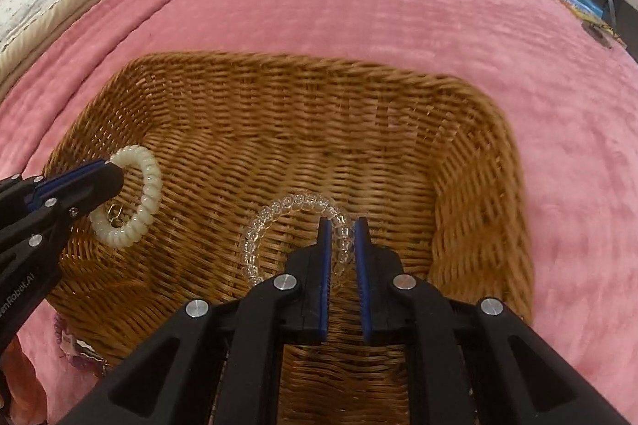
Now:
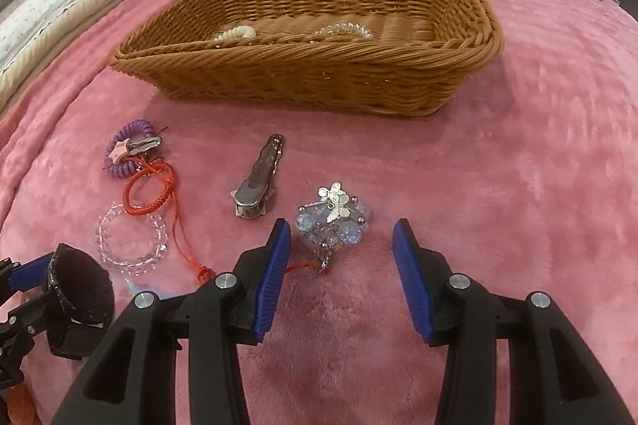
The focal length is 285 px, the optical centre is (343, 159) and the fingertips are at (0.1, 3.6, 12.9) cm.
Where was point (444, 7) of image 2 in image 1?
[457, 166]
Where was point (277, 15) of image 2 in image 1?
[214, 132]
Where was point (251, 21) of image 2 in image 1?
[182, 132]
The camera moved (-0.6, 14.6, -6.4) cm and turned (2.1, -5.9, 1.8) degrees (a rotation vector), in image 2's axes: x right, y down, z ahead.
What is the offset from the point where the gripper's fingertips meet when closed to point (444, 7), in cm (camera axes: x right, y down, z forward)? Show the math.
Match in image 1: (457, 166)
Lens distortion: too large to triangulate
Depth: about 21.1 cm
Right of the camera: about 8.8 cm
Down from the camera: about -13.3 cm
Offset = (right, down, depth) - fingertips = (8.8, -13.3, 21.1) - (0.1, 3.6, 12.9) = (8.7, -16.9, 8.2) cm
Between the fingers? no
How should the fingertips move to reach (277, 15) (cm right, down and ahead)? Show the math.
Match in image 1: (214, 132)
Lens distortion: too large to triangulate
Depth: about 27.6 cm
Right of the camera: about -7.2 cm
Down from the camera: about -15.8 cm
Offset = (right, down, depth) - fingertips = (-7.2, -15.8, 27.6) - (0.1, 3.6, 12.9) = (-7.3, -19.4, 14.7) cm
Between the fingers? no
